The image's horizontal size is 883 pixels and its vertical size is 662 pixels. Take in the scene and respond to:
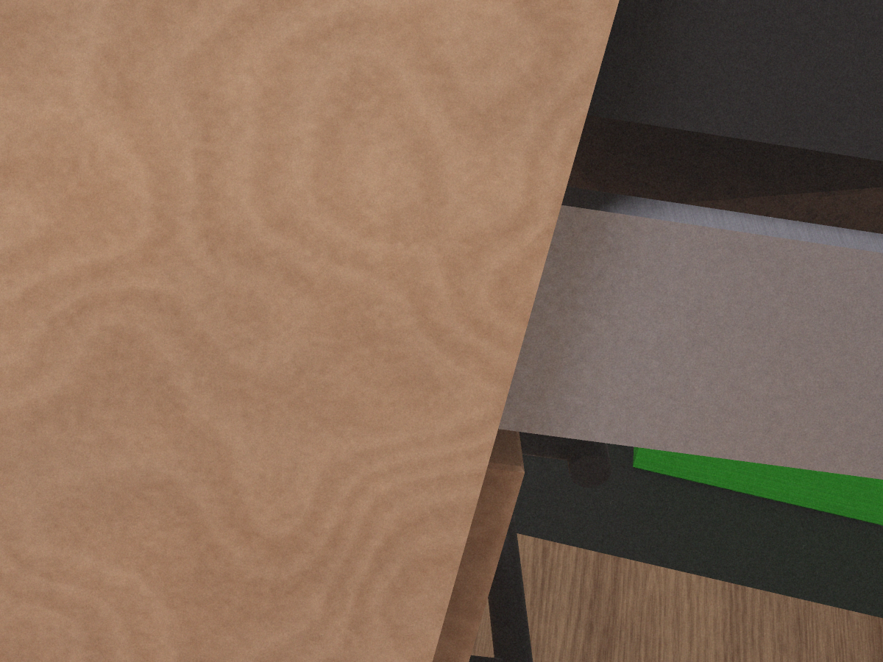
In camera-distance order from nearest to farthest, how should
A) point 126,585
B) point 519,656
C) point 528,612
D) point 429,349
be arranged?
point 429,349, point 126,585, point 519,656, point 528,612

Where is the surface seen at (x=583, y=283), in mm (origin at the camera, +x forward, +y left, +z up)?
(483, -31, 10)

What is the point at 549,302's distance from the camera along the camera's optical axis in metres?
0.485

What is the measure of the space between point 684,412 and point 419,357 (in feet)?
0.222

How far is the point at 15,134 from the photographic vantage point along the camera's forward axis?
17.28 inches

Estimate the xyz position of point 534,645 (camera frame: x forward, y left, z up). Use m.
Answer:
(0.835, -0.035, -0.118)

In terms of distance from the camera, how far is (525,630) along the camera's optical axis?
0.639 m

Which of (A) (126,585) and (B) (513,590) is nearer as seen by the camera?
(A) (126,585)

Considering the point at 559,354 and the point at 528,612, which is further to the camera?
the point at 528,612

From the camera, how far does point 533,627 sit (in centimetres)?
84.3

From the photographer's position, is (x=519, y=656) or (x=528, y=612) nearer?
(x=519, y=656)

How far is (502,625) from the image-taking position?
0.639m

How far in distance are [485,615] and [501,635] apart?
0.682 feet

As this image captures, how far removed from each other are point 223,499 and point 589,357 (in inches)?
3.45

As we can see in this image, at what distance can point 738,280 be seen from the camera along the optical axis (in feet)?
1.589

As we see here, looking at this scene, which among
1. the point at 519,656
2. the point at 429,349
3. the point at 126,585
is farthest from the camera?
the point at 519,656

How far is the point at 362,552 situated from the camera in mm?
508

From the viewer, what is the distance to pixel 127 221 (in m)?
0.452

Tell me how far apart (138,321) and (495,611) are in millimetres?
212

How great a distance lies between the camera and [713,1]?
0.444 meters

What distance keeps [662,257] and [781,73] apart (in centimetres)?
5.0

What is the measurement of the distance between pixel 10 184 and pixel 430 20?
0.091m

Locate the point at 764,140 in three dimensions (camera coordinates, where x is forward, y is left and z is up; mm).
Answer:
(464, -67, 40)
